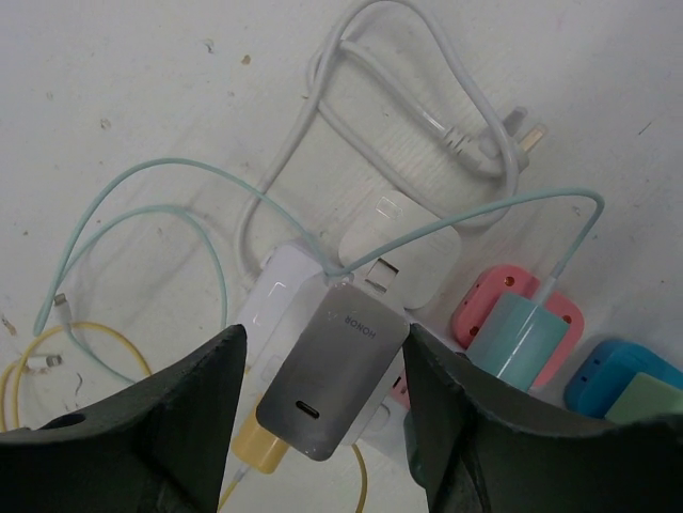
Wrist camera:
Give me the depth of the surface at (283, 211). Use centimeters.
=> 26.9 centimeters
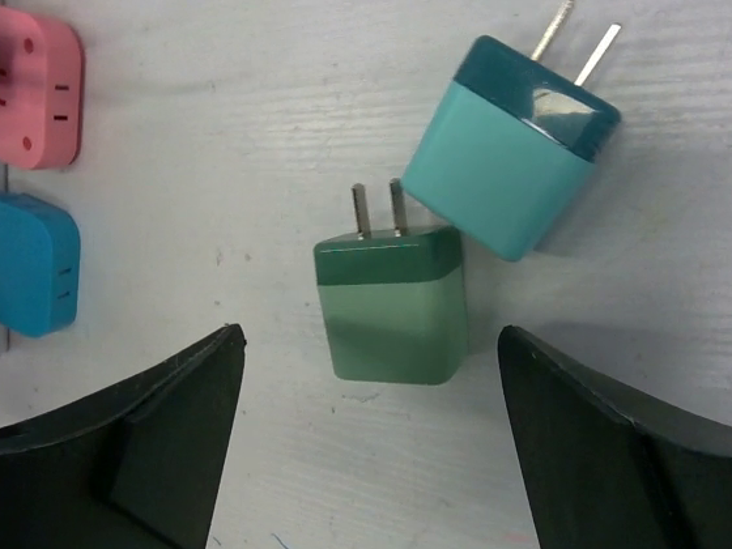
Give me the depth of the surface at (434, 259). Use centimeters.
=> 14.3 centimeters
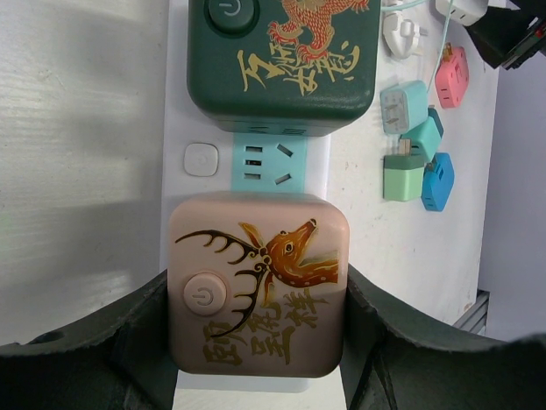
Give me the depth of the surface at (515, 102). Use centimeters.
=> 61.9 centimeters
